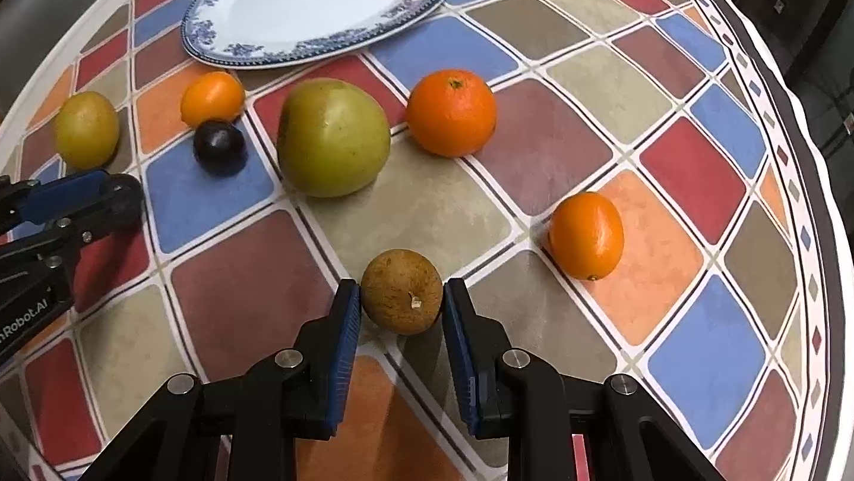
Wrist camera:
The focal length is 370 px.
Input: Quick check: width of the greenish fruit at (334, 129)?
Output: 4.4cm
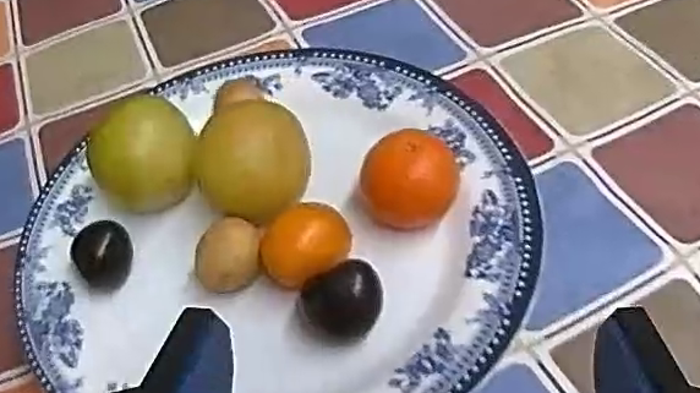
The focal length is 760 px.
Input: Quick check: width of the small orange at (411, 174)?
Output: 3.9cm
